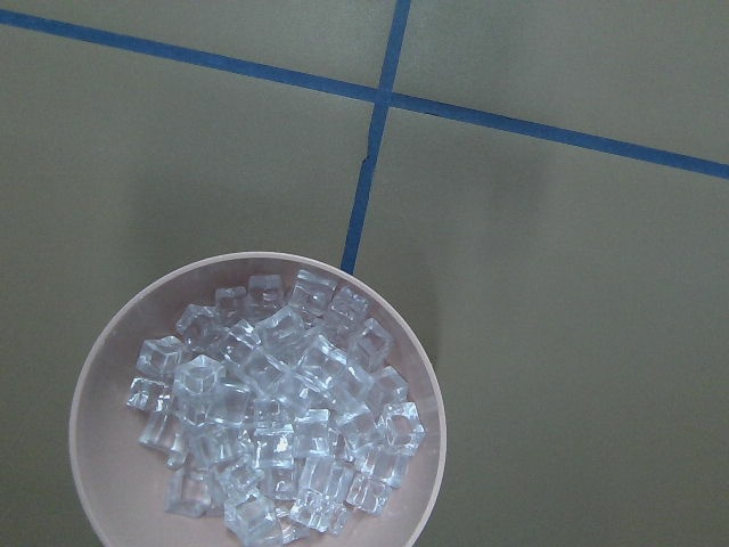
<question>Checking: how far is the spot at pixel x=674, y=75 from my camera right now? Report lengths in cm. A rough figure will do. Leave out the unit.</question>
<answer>38</answer>
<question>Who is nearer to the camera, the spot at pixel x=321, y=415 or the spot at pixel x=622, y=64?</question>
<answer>spot at pixel x=321, y=415</answer>
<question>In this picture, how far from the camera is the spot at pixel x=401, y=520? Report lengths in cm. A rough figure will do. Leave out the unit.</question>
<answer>31</answer>
